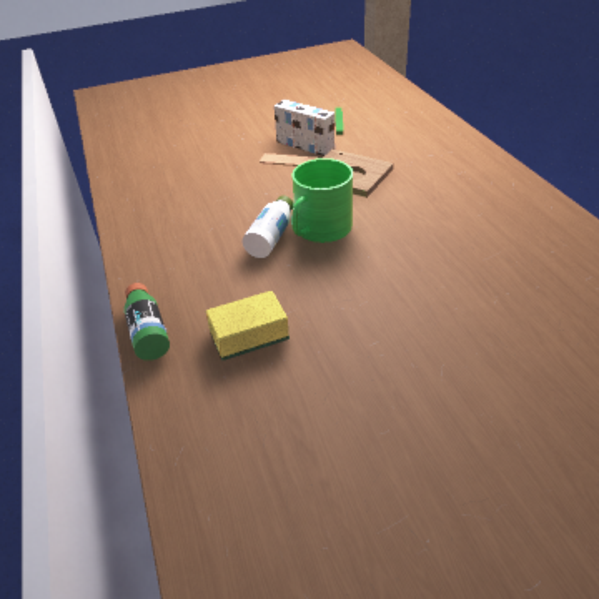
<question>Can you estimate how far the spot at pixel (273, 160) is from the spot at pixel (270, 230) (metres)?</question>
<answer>0.283</answer>
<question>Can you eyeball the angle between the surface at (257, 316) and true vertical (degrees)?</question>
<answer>89</answer>
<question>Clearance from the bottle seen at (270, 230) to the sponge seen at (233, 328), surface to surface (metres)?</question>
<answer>0.114</answer>
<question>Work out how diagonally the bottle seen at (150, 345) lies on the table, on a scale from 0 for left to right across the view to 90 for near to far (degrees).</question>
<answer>68</answer>
